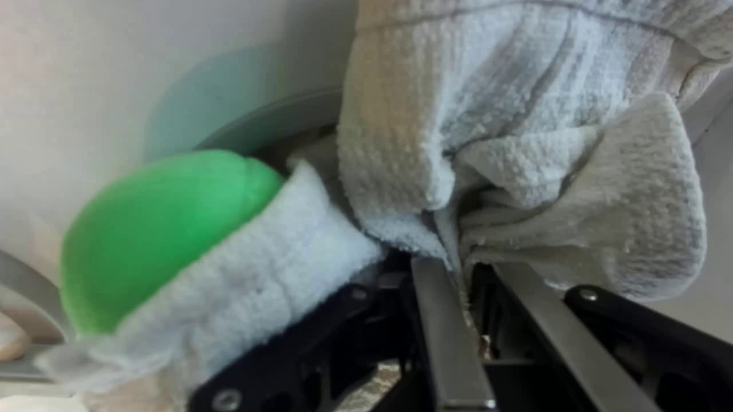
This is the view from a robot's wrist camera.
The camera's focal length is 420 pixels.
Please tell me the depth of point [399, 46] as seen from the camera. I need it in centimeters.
9.7 centimeters
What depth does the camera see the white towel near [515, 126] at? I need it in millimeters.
112 millimeters
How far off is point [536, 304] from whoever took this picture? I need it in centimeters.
11.0 centimeters
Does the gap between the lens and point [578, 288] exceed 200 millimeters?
no
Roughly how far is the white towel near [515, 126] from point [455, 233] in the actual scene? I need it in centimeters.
3.9 centimeters
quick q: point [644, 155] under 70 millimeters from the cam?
no
